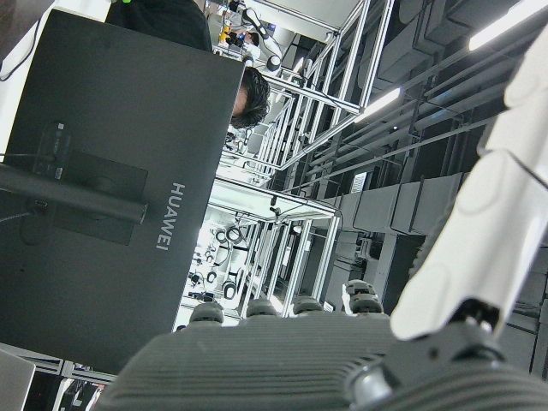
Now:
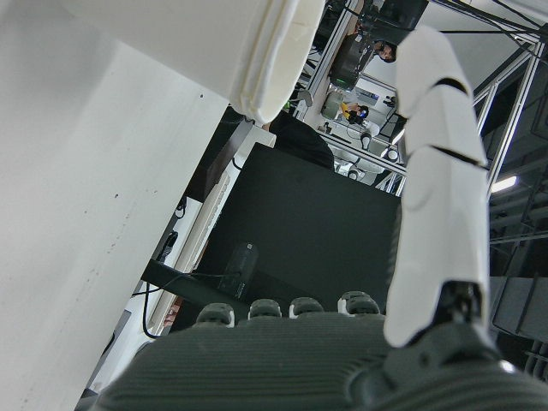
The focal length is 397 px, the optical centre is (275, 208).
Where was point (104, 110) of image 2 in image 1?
out of view
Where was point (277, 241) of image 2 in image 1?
[91, 116]
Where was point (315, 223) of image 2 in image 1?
[130, 92]
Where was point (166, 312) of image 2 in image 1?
hidden
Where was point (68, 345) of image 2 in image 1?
out of view
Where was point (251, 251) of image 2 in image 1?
[63, 131]
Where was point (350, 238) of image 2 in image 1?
[170, 104]
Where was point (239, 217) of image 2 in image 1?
[43, 95]
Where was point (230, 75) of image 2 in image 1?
out of view
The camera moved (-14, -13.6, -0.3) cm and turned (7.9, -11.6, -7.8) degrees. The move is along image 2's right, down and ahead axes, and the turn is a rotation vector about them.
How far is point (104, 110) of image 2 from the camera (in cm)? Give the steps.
Match in image 1: out of view, so can't triangulate
Estimated depth ≈ 26.9 cm
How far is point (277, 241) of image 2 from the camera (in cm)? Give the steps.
Match in image 1: (91, 116)
Lens distortion: small
Corrected for the turn = (91, 116) rotated by (-7.9, 11.6, 7.8) degrees = (193, 160)
Parallax in x = 193 - 277 = -84 px
Pixels from centre = 193 - 275 = -82 px
Depth = (focal length · move right - pixels from centre · move ahead) / parallax = (397 · (-14) - (-82) · (-0.3)) / (-84) = (-5558 - 24.6) / (-84) = -5582.6 / (-84) = 66.5 cm
